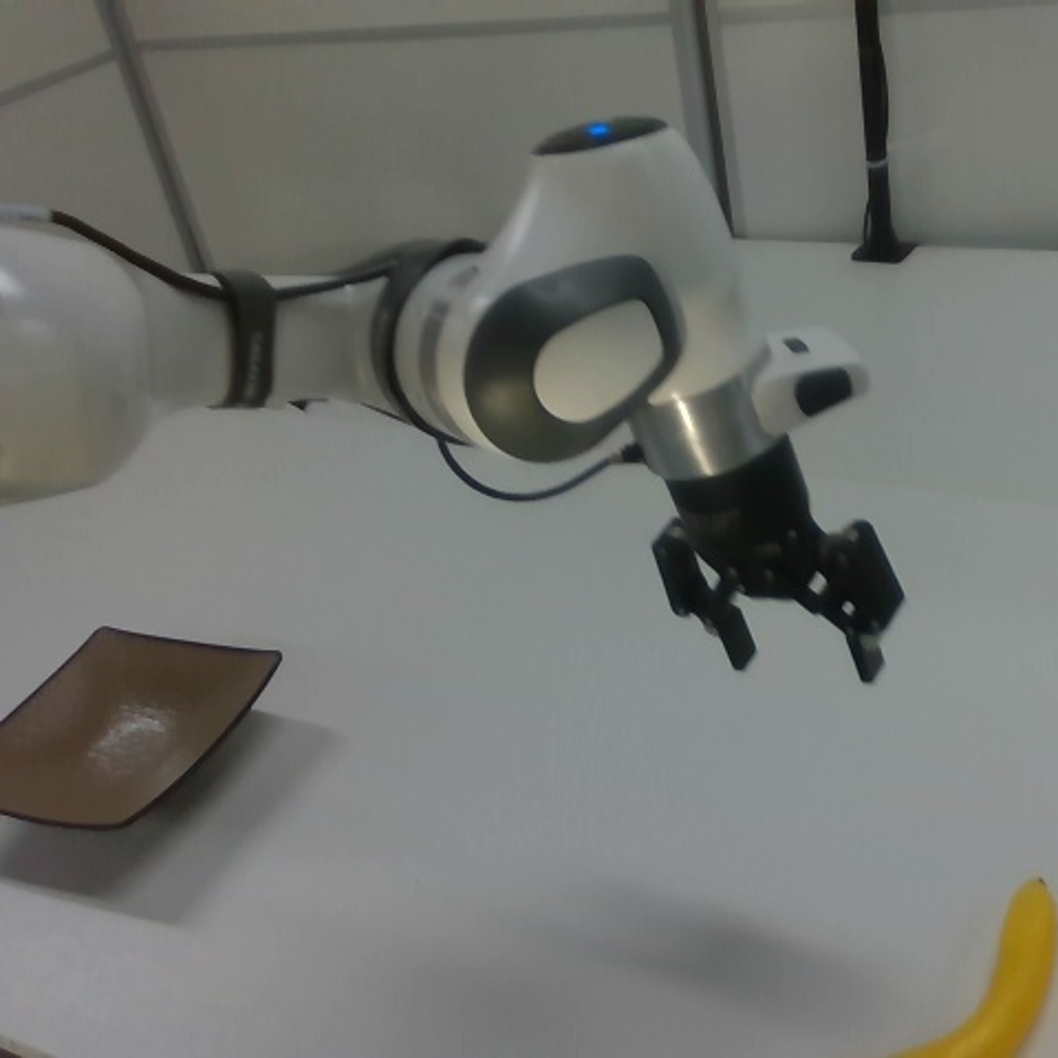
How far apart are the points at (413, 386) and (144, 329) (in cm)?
15.0
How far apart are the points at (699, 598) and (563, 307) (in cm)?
27.4
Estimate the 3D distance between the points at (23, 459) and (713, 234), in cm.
32.8
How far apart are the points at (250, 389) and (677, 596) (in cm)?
29.2
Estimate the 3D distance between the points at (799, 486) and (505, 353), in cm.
20.8
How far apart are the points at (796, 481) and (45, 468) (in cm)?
38.5
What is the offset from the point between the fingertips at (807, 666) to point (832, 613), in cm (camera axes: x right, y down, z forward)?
0.9, -3.6, -5.8
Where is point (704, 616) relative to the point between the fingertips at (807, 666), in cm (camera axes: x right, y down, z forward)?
-6.4, -3.1, -0.1
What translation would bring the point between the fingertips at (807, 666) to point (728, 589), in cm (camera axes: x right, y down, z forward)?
-5.0, -4.9, -3.5
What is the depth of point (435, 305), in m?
0.634
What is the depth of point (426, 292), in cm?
64.7
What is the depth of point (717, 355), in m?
0.677
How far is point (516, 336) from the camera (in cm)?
60.0
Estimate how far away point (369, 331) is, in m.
0.676
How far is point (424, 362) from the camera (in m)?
0.633
